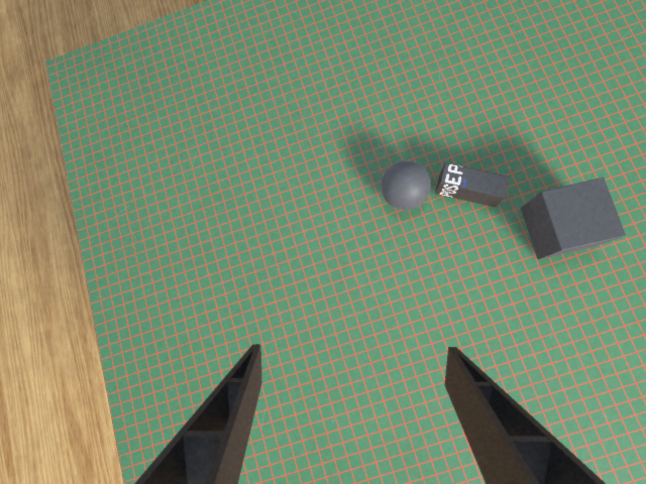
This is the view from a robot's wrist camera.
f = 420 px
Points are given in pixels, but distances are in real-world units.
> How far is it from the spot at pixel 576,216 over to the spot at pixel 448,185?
9.7cm
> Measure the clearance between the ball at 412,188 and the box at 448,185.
0.7cm
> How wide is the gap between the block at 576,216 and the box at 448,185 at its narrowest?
2.1cm
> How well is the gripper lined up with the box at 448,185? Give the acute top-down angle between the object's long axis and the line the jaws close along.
15°
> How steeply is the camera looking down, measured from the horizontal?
77°
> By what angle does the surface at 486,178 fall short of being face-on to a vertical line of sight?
0°
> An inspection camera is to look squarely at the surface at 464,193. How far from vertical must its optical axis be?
88°
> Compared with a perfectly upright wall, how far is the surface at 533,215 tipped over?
0°
